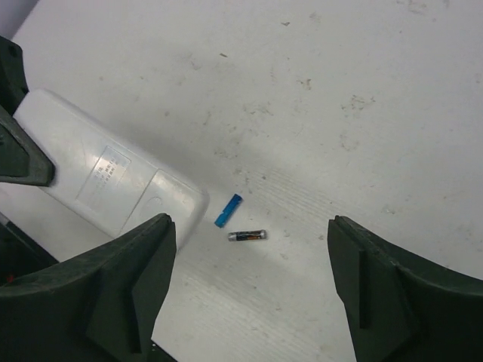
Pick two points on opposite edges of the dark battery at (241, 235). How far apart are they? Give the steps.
True size ≈ 4.3 cm
Endpoints: (228, 237), (266, 234)
Size in pixels = sqrt((266 - 228)^2 + (237 - 234)^2) = 38 px
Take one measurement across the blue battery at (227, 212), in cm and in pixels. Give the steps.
True size ≈ 4.2 cm
Endpoints: (218, 225), (239, 195)
Size in pixels = sqrt((239 - 218)^2 + (225 - 195)^2) = 37 px
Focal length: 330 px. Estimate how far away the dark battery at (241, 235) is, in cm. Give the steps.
Distance = focal length * true size / size in pixels = 330 * 4.3 / 38 = 37.3 cm
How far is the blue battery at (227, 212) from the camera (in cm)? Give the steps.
Distance = focal length * true size / size in pixels = 330 * 4.2 / 37 = 37.5 cm
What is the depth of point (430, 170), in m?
0.340
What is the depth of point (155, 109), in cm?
44.8
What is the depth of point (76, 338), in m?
0.069
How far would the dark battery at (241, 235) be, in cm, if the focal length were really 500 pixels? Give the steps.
Distance = focal length * true size / size in pixels = 500 * 4.3 / 38 = 56.6 cm
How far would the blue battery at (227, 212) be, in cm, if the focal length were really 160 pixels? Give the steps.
Distance = focal length * true size / size in pixels = 160 * 4.2 / 37 = 18.2 cm
